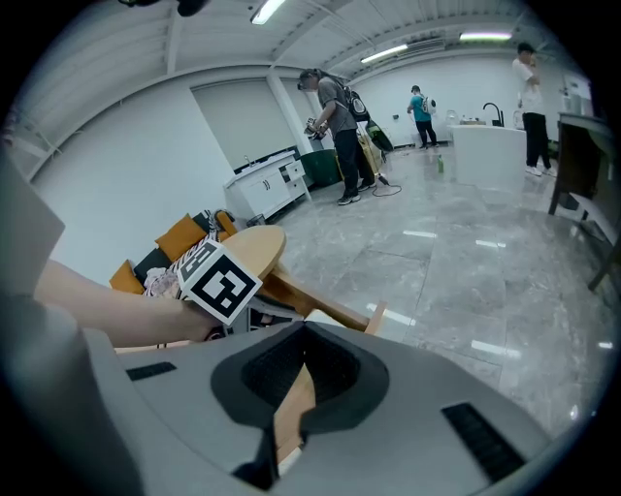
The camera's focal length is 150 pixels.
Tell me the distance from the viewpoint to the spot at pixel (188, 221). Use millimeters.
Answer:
Roughly 1437 mm.
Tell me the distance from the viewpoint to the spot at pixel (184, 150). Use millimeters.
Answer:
Roughly 1305 mm.
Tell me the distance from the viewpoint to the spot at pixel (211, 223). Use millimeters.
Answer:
Roughly 1646 mm.
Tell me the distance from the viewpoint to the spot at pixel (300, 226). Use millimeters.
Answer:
Roughly 1570 mm.
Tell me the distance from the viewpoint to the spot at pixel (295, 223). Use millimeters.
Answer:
Roughly 1697 mm.
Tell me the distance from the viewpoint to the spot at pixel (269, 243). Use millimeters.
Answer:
Roughly 411 mm.
